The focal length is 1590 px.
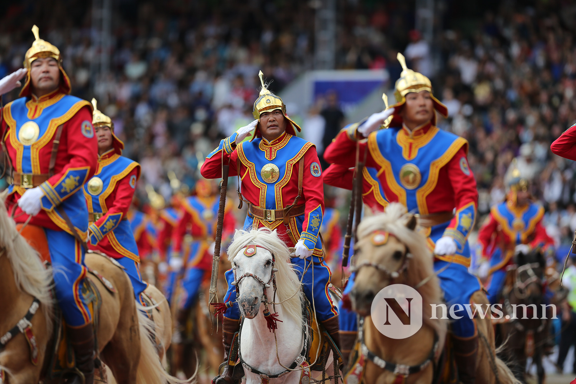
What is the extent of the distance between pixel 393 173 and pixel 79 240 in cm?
245

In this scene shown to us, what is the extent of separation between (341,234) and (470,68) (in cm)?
885

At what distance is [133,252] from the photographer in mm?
15523

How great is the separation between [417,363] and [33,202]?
2943 millimetres

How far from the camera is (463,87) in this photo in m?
37.8

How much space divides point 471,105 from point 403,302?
89.7 ft

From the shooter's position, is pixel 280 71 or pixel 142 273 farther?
pixel 280 71

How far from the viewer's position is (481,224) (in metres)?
29.5

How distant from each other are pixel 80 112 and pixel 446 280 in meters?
3.14

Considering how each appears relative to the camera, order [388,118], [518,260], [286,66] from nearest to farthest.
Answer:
[388,118] < [518,260] < [286,66]

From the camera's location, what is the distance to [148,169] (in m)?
41.8

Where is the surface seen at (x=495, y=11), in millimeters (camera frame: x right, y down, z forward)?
(5545, -4825, 42625)

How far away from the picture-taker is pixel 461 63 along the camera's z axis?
38844mm

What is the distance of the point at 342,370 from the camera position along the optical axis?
1355 cm

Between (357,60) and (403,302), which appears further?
(357,60)

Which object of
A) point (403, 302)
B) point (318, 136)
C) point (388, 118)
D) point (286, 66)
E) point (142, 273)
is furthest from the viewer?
point (286, 66)

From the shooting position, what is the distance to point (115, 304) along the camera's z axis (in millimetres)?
13156

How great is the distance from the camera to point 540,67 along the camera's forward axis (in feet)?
118

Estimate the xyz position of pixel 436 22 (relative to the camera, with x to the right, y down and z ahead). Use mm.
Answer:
(3689, -4234, 39687)

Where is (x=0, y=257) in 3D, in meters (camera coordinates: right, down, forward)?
(-1.95, 0.44, 10.80)

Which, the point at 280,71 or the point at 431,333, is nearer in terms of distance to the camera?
the point at 431,333

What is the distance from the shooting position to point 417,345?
992 centimetres

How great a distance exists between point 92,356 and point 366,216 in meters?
2.59
